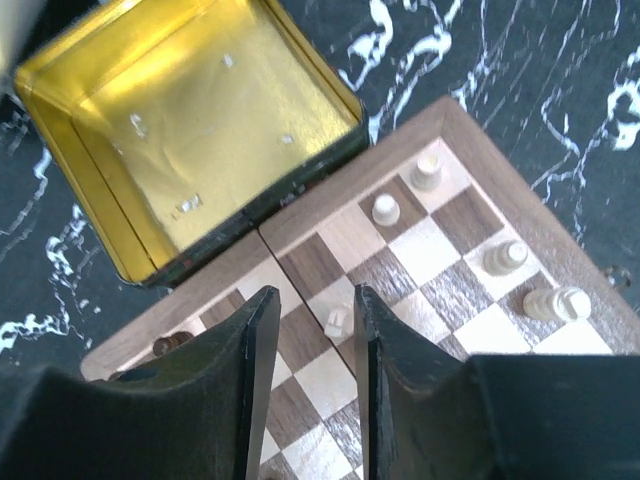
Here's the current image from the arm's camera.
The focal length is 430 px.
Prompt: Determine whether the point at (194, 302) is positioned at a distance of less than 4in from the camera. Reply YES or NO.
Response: NO.

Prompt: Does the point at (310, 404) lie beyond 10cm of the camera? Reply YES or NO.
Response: YES.

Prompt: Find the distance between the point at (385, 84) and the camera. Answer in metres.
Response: 0.292m.

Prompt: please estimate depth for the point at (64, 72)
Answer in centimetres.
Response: 30.3cm.

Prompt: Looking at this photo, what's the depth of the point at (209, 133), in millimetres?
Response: 306mm.

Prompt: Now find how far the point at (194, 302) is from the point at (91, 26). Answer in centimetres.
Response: 19.3cm.

